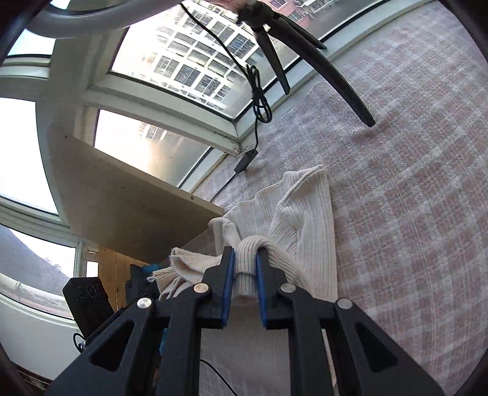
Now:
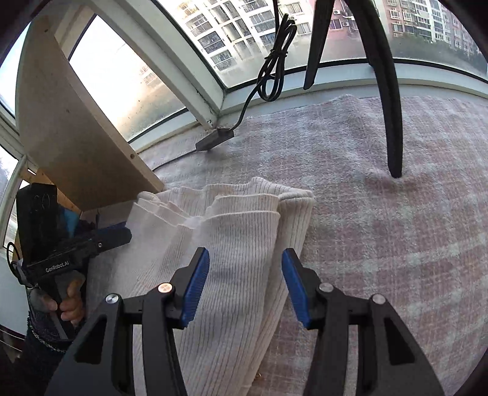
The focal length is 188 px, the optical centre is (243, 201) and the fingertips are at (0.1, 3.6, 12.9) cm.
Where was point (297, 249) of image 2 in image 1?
[328, 203]
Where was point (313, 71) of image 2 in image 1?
[284, 80]
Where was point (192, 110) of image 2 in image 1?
[217, 146]
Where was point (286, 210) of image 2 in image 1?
[310, 183]
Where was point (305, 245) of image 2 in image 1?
[332, 199]
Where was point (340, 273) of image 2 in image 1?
[361, 205]
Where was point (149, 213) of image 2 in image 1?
[225, 230]
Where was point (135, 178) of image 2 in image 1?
[200, 213]
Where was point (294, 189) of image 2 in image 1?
[310, 168]
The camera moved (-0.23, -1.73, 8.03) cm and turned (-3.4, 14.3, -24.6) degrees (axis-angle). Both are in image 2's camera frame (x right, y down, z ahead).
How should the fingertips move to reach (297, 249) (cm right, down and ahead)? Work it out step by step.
Same point in image 1: (328, 203)
Lens distortion: small
Without the rotation = (328, 203) rotated by (3.4, -14.3, 24.6) degrees = (272, 215)
Disparity in y = 215 - 249 = -34 px
Pixels from centre = 215 - 201 = 14 px
Depth = (focal length * move down - pixels from centre * move ahead) / disparity = (188 * (-1.73) - 14 * 8.03) / (-34) = (-325.24 - 112.42) / (-34) = -437.66 / (-34) = 12.9 cm
Right of the camera: about 3.9 cm
Down from the camera: about 3.5 cm
From the fingertips = (right, down, depth) - fingertips = (3.9, 3.5, 12.9) - (0.1, 3.6, 12.9) = (3.8, -0.1, 0.0) cm
Would closing now pinch that exact spot? maybe
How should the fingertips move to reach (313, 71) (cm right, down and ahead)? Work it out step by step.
Same point in image 1: (284, 80)
Lens distortion: too large to triangulate
Depth by eye: about 16.9 cm
Right of the camera: about 8.2 cm
Down from the camera: about -15.2 cm
From the fingertips = (right, down, depth) - fingertips = (8.2, -15.2, 16.9) - (0.1, 3.6, 12.9) = (8.1, -18.8, 4.0) cm
Would closing now pinch that exact spot? no
